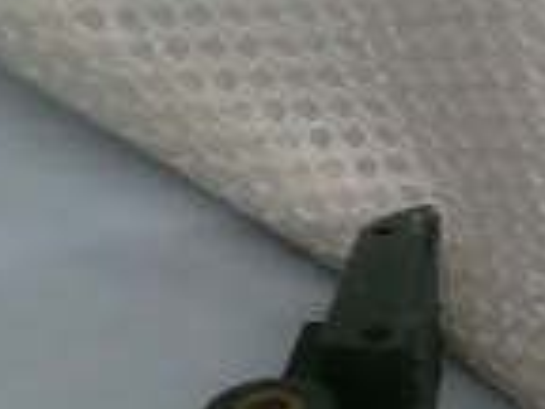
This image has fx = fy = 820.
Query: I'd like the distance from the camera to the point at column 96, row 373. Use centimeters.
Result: 14.3cm
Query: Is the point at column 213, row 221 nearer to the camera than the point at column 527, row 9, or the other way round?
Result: the point at column 527, row 9
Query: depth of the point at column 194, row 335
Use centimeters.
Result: 14.5cm
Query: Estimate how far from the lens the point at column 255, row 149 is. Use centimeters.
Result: 12.8cm
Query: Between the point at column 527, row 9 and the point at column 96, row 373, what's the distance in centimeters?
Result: 9.2cm
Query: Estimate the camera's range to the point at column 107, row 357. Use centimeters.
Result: 14.4cm
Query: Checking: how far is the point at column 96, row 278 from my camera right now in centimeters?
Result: 15.0cm
